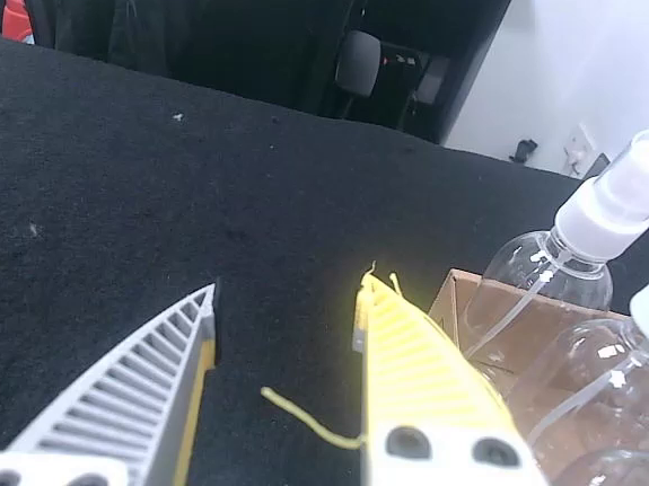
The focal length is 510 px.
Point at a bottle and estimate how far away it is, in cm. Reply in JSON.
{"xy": [557, 263], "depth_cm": 17.1}
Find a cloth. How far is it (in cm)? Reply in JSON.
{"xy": [96, 190], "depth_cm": 39.5}
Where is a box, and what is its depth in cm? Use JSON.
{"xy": [557, 316], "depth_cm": 18.1}
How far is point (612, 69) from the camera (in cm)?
152.0
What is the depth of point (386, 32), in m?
1.627
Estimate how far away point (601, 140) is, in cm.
152.7
